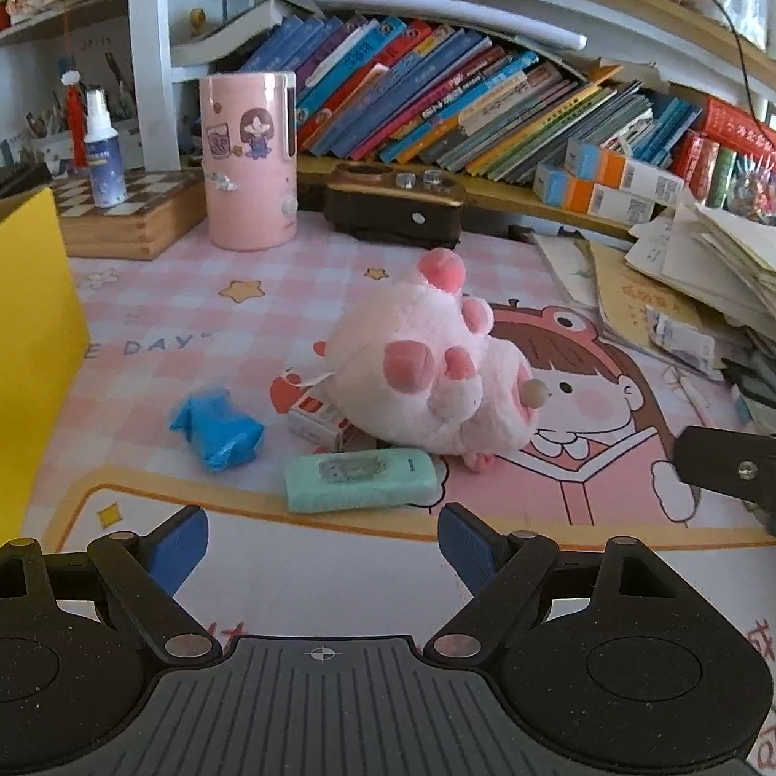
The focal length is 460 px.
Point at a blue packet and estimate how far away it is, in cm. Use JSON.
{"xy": [225, 436], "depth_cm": 20.3}
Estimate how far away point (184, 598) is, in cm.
16.8
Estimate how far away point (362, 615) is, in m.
0.166
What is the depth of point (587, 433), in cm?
23.8
